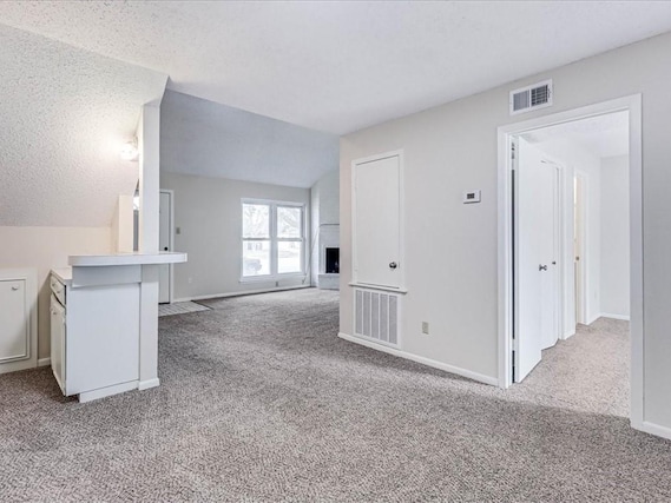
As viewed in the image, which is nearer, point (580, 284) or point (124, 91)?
point (124, 91)

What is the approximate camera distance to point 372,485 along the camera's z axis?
165 cm

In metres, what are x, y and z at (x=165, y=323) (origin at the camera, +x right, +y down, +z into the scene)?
(-2.18, 0.92, 4.80)

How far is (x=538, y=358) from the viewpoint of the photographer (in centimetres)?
324

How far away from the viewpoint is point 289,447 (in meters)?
1.95

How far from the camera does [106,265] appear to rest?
242 cm

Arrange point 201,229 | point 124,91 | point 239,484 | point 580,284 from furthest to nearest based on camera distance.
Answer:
point 201,229
point 580,284
point 124,91
point 239,484

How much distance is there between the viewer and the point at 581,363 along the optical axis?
3.29 m

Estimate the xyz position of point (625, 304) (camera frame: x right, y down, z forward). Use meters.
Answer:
(3.94, 0.72, 5.00)

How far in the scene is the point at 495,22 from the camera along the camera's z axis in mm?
1959

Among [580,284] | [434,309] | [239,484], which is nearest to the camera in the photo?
[239,484]

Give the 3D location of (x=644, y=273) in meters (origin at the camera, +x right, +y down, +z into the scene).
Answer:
(1.76, 0.13, 2.10)

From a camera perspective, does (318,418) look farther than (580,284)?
No

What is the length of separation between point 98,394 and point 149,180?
4.98ft

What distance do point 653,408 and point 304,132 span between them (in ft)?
18.4

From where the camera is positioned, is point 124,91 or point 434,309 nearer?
point 124,91

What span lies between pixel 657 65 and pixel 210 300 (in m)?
6.35

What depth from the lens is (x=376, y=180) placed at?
368 cm

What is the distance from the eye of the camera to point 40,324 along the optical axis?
127 inches

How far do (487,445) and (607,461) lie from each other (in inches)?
22.1

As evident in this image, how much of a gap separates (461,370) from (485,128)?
1.92m

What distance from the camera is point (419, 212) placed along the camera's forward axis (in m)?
3.30

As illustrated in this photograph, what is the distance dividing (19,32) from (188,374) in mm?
2436
